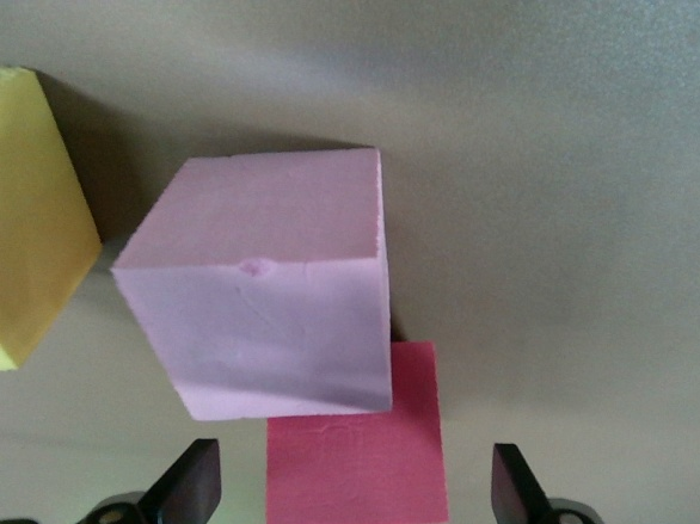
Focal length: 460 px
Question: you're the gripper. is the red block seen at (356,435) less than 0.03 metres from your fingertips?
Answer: Yes.

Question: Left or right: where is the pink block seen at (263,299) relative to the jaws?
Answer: Left.

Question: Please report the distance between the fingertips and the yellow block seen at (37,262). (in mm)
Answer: Around 120 millimetres.

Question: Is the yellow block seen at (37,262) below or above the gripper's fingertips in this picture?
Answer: Above.

